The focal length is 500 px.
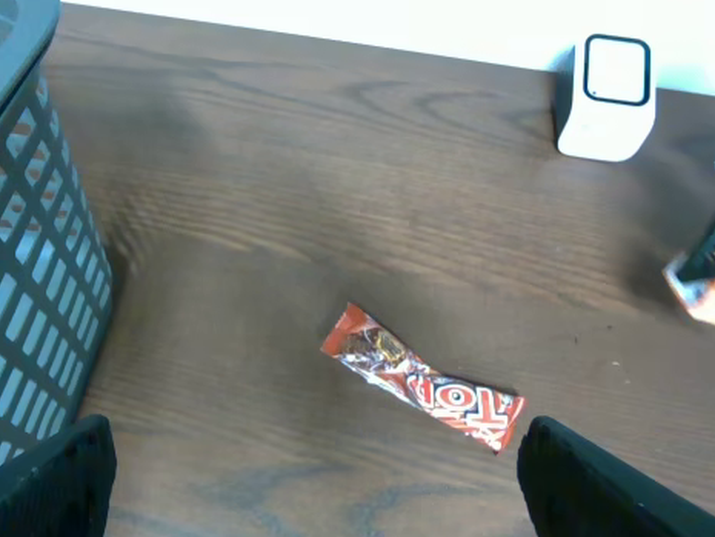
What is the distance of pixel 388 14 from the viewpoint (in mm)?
634

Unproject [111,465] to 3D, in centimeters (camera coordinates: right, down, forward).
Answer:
(-4.8, 3.9, 9.4)

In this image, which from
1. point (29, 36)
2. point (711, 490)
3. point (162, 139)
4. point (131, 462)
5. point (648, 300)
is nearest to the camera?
point (29, 36)

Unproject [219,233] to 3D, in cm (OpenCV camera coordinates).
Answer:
(-13.9, -3.6, 49.2)

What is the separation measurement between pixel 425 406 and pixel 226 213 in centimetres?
27.0

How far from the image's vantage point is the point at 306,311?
1.509 feet

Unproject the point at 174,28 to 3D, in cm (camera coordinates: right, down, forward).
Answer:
(-24.7, -32.4, 64.9)

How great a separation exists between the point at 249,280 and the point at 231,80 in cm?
28.6

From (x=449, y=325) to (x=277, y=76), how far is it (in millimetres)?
377

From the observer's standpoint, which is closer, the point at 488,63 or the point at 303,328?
the point at 303,328

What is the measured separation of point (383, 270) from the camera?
49.1 cm

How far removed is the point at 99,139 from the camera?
21.17 inches

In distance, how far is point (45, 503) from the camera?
7.0 centimetres

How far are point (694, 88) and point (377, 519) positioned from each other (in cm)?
66.0

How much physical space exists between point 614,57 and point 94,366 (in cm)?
61.4

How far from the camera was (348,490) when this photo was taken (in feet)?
1.276

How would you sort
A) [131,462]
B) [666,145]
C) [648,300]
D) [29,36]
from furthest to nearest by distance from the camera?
1. [666,145]
2. [648,300]
3. [131,462]
4. [29,36]

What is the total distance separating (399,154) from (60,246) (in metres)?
0.375

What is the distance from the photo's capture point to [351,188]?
1.766 feet

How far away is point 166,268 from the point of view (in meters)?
0.466

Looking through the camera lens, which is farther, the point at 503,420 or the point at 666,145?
the point at 666,145

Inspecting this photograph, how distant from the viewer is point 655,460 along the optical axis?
1.401 ft

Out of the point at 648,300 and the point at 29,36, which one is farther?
the point at 648,300
